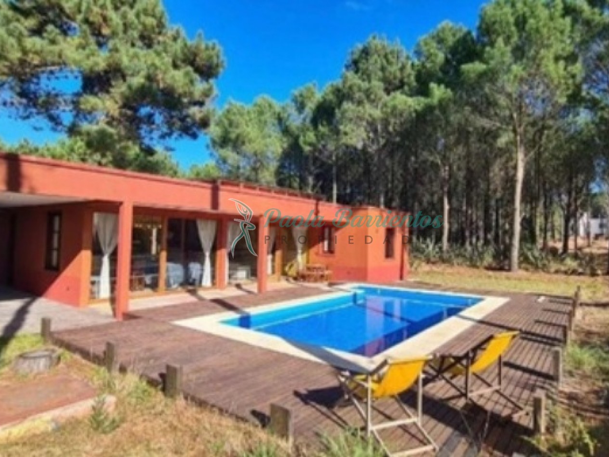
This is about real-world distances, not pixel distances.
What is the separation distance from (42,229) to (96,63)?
271 inches

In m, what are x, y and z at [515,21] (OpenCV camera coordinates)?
(8.04, -7.87, 16.43)

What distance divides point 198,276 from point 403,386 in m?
9.62

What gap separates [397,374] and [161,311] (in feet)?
22.4

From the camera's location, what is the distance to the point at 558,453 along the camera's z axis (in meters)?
3.61

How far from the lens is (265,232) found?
12336 mm

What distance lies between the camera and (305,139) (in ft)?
85.5

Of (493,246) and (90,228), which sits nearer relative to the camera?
(90,228)

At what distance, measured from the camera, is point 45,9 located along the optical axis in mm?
15616

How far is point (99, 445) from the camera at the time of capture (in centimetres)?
420

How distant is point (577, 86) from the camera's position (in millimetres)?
16942

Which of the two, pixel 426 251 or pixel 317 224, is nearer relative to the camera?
pixel 317 224

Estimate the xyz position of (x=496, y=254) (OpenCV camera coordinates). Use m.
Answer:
(9.25, 1.26, 20.82)

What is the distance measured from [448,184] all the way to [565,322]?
18549mm

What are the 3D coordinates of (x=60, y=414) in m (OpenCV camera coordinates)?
(-2.40, 1.85, 4.60)

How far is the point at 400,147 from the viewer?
25412 millimetres

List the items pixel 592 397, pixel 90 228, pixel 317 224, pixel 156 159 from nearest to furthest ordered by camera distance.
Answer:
1. pixel 592 397
2. pixel 90 228
3. pixel 317 224
4. pixel 156 159

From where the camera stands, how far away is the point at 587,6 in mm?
16121

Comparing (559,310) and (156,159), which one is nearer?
(559,310)

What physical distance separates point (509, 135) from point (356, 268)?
427 inches

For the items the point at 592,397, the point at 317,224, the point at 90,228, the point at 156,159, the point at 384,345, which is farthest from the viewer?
the point at 156,159

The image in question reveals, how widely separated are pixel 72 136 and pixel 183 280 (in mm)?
8377

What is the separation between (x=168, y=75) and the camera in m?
16.4
